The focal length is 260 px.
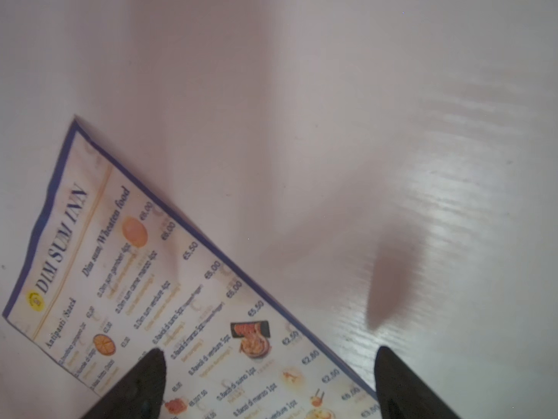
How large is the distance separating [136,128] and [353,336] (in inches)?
4.84

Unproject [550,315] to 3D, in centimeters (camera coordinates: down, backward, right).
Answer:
(3.5, -9.1, 9.4)

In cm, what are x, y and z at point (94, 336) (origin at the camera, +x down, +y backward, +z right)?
(7.1, -14.9, -11.0)

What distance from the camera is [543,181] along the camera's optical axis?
0.263ft

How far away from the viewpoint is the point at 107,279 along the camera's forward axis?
0.13 meters

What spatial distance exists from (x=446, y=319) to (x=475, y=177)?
0.170 ft

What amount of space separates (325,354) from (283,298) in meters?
0.03

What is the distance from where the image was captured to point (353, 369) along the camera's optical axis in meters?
0.12

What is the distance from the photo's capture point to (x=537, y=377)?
99 mm

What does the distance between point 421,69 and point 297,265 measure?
0.249ft

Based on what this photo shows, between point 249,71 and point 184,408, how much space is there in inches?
6.82

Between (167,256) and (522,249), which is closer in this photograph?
(522,249)

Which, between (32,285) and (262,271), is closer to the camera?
(262,271)

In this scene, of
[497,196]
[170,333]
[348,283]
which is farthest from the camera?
[170,333]

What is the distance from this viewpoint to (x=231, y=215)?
0.352 feet

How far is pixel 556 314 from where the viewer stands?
91 millimetres

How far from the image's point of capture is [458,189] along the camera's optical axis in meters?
0.09

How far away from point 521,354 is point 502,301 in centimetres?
2.4

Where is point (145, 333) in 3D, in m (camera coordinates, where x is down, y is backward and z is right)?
(0.064, -0.139, -0.074)

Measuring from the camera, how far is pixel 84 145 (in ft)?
0.37

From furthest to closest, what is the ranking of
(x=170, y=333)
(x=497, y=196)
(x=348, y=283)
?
(x=170, y=333) > (x=348, y=283) > (x=497, y=196)

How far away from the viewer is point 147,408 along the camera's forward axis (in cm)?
8.0

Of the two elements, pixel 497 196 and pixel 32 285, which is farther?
pixel 32 285
